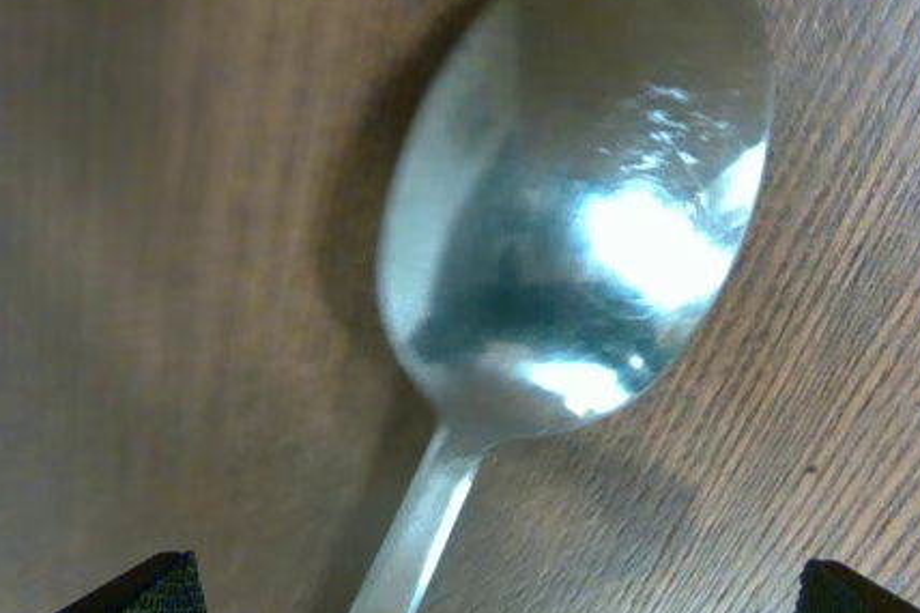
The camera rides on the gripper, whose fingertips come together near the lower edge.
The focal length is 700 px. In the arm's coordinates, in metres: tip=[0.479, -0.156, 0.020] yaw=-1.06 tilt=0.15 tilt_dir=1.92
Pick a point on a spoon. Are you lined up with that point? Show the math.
Spoon: pixel (572, 196)
Where the gripper would land: (512, 489)
Error right in the picture ≈ 0.007 m
Error up in the picture ≈ 0.052 m
Picture right, in the arm's axes = (cos(yaw), sin(yaw)) = (cos(-1.06), sin(-1.06)) = (0.489, -0.872)
Picture up, in the arm's axes = (-sin(yaw), cos(yaw)) = (0.872, 0.489)
Move = error right × picture right + error up × picture up = 0.007 × (0.489, -0.872) + 0.052 × (0.872, 0.489) = (0.049, 0.019) m
New position = tip + move = (0.479, -0.156) + (0.049, 0.019) = (0.528, -0.137) m
Length of the move = √(0.049² + 0.019²) = 0.053 m
Lined up (within 0.02 m)? 0.053 ≥ 0.02, so no
